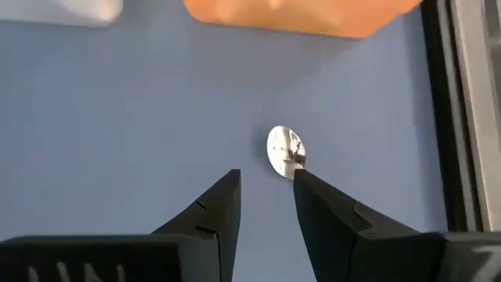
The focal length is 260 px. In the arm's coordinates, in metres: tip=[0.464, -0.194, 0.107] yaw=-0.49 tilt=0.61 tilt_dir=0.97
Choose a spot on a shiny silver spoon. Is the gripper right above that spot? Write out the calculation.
Shiny silver spoon: pixel (286, 149)
Going straight down, the gripper lands at: (252, 194)
Gap right in the picture ≈ 0.027 m
Gap up in the picture ≈ 0.036 m
Picture right, in the arm's axes = (cos(yaw), sin(yaw)) = (cos(-0.49), sin(-0.49)) = (0.882, -0.471)
Picture up, in the arm's axes = (-sin(yaw), cos(yaw)) = (0.471, 0.882)
Move = gap right × picture right + gap up × picture up = 0.027 × (0.882, -0.471) + 0.036 × (0.471, 0.882) = (0.041, 0.019) m
Goal = tip + move = (0.464, -0.194) + (0.041, 0.019) = (0.505, -0.175) m
Distance to move = √(0.041² + 0.019²) = 0.045 m
Lined up (within 0.02 m)? 0.045 ≥ 0.02, so no
